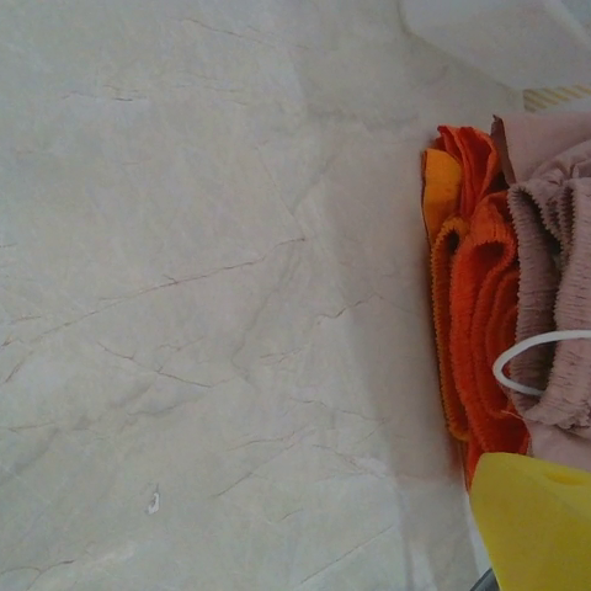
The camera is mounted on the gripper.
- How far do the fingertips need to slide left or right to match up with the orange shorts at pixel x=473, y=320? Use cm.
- 18 centimetres to the right
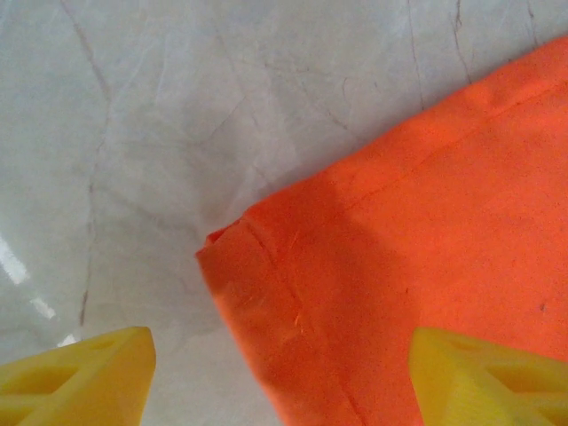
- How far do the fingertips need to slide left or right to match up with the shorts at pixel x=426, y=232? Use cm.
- 5 centimetres to the right
